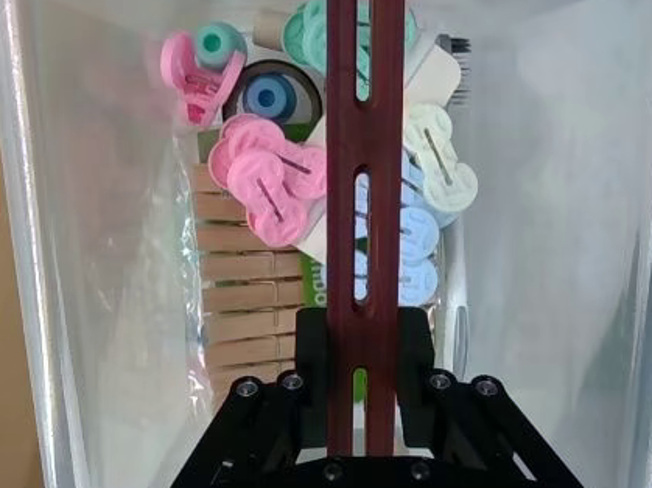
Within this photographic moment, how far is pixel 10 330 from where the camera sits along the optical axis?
0.415 metres

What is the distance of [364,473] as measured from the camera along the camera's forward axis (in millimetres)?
119

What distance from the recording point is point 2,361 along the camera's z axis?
420 mm

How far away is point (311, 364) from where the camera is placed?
159 millimetres
